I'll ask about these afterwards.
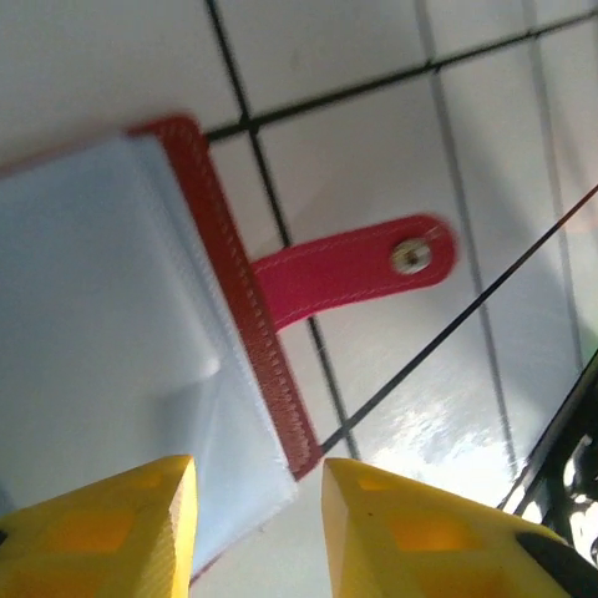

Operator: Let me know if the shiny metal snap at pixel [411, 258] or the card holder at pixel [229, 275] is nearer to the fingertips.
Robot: The answer is the card holder.
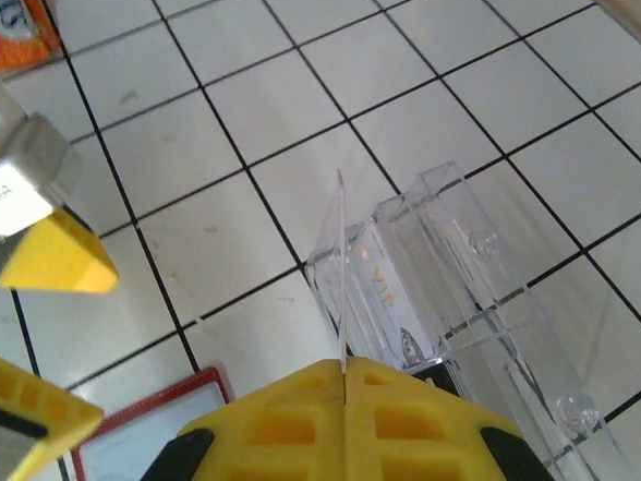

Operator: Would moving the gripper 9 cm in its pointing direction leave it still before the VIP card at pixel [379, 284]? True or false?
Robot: True
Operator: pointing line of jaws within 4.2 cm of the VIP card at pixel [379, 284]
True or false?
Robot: False
